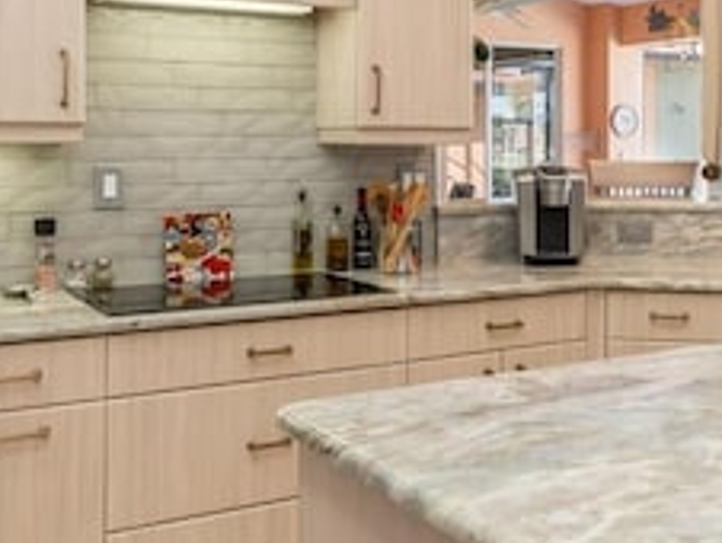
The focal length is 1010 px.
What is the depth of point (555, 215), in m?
3.48
